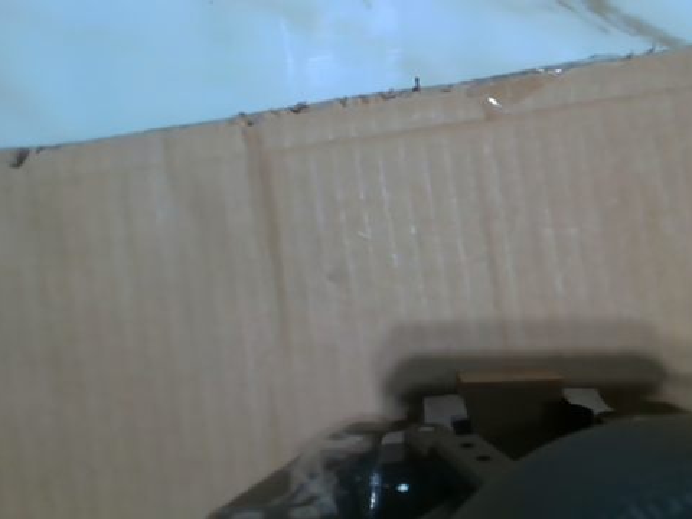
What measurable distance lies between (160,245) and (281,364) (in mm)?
59

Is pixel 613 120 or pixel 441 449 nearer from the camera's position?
pixel 441 449

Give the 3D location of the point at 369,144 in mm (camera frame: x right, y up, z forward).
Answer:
(8, 41, 231)

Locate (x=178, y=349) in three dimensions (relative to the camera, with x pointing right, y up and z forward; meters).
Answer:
(-0.058, -0.031, 0.233)

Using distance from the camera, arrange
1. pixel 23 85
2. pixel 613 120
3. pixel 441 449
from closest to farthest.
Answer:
1. pixel 441 449
2. pixel 613 120
3. pixel 23 85

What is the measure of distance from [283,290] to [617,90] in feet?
0.449

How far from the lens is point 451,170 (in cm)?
22.8

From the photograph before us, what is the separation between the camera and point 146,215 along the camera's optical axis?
0.772ft

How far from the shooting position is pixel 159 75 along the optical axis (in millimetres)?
242

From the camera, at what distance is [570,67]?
22.7 cm

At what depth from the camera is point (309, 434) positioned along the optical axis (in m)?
0.228

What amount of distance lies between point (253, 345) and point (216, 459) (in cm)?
4.1

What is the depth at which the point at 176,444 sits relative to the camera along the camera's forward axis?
231 mm

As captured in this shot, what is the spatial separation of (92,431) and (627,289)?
19.1 centimetres

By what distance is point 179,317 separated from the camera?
0.765 ft

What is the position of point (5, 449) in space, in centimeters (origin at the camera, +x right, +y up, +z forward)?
(-11.7, -6.5, 23.4)

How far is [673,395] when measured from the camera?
217 millimetres

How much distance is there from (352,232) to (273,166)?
37mm

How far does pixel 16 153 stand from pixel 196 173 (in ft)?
0.205

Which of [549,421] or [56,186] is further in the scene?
[56,186]

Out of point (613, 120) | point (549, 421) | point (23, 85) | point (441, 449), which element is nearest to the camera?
point (441, 449)

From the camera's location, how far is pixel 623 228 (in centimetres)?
22.1

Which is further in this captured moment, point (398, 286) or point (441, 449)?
point (398, 286)
